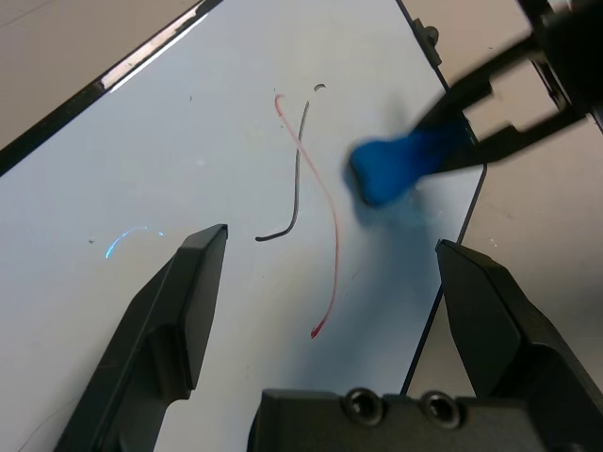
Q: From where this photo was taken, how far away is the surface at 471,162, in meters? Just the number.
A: 0.207
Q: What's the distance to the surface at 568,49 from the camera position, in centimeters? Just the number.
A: 16.0
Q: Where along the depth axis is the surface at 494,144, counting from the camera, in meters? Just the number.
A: 0.198
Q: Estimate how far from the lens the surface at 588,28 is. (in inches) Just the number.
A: 6.2
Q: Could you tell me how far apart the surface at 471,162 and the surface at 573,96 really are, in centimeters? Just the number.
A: 5.6
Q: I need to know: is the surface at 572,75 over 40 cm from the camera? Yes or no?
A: no
